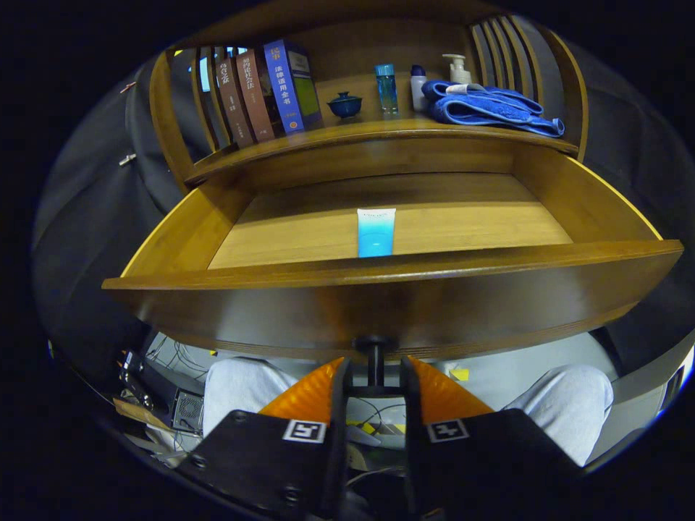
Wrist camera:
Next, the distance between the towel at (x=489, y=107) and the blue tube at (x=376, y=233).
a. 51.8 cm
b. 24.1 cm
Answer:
b. 24.1 cm
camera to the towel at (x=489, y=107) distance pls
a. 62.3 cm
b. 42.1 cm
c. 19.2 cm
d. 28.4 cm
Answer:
c. 19.2 cm
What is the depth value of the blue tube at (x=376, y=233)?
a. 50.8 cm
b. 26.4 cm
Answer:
b. 26.4 cm
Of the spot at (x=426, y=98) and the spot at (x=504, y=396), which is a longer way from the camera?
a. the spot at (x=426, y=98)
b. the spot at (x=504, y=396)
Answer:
b. the spot at (x=504, y=396)
